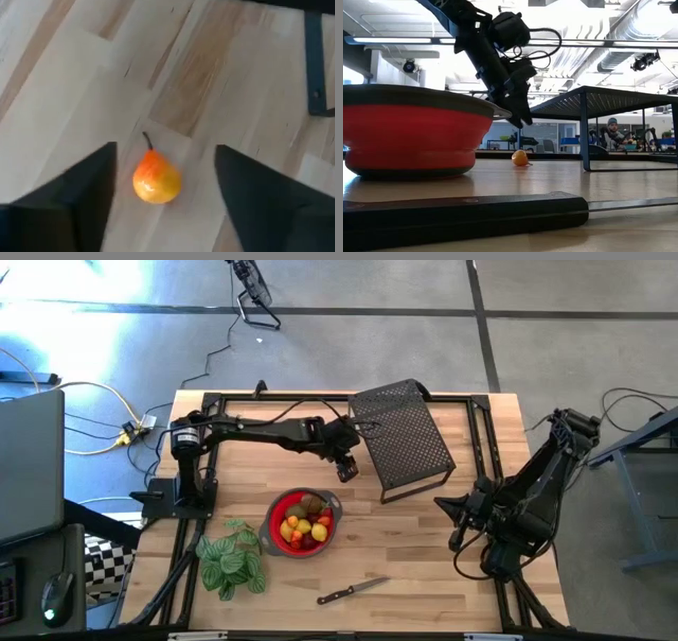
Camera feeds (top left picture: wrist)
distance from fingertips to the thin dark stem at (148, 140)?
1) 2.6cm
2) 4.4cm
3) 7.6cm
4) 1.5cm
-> 3
